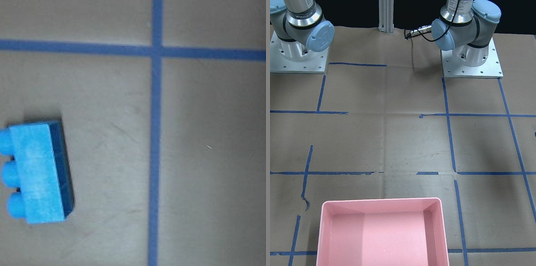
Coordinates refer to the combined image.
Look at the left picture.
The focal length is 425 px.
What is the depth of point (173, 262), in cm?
45.4
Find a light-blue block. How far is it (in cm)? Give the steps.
Location: (39, 172)
Edge pixels: (26, 122), (43, 223)
Span in pixels = √((43 - 26)² + (223 - 122)²) = 102 px
True span ≈ 10.0 cm
Depth = focal length × true span / span in pixels = 425 × 10.0 / 102 = 41.7 cm
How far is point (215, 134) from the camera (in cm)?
42.3
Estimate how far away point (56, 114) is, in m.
0.424
